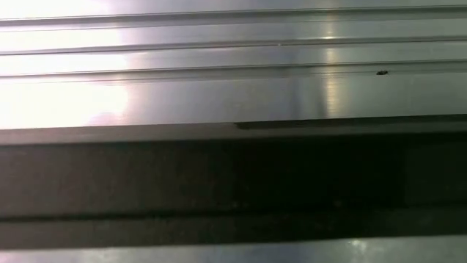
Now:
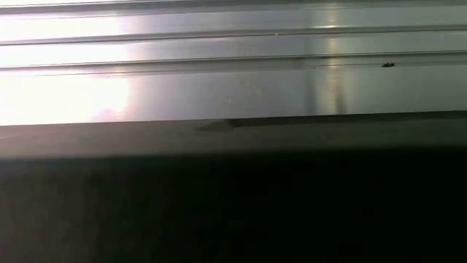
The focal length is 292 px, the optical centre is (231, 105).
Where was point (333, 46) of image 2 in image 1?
[331, 55]
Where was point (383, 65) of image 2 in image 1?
[377, 73]
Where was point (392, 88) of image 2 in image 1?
[386, 94]
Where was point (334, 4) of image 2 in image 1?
[332, 16]
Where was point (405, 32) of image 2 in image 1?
[397, 43]
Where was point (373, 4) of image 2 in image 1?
[368, 16]
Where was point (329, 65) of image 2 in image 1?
[328, 73]
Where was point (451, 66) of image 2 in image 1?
[440, 74]
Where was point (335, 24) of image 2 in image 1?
[333, 35]
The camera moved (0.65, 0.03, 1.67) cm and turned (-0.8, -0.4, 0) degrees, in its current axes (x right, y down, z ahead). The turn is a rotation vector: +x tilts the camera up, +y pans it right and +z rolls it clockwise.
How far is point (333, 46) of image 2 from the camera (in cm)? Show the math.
In image 1: (331, 55)
Lens distortion: small
Corrected for the turn = (331, 55) rotated by (0.8, 0.4, 0) degrees = (334, 51)
Disparity in y = 51 − 46 = 5 px, too small to triangulate
Depth ≈ 20.6 cm
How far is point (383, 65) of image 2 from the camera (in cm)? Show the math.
In image 1: (377, 73)
Lens distortion: small
Corrected for the turn = (377, 73) rotated by (0.8, 0.4, 0) degrees = (380, 69)
Disparity in y = 69 − 65 = 4 px, too small to triangulate
Depth ≈ 20.8 cm
